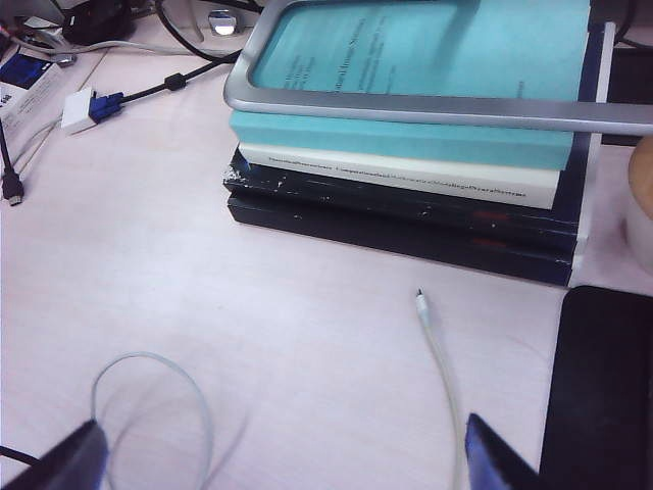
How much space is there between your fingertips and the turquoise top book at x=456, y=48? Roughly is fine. About 33 cm from the turquoise top book at x=456, y=48.
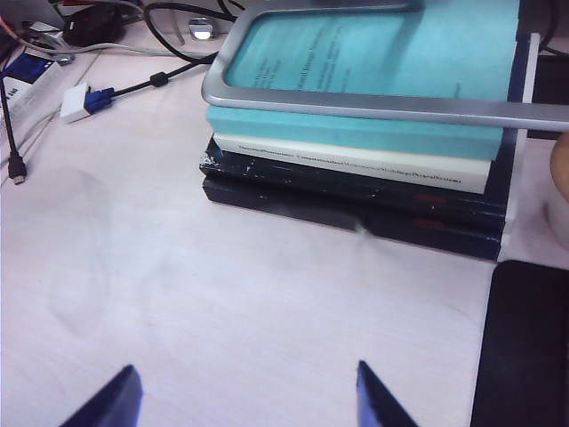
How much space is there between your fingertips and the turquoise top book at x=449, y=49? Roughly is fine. About 33 cm from the turquoise top book at x=449, y=49.
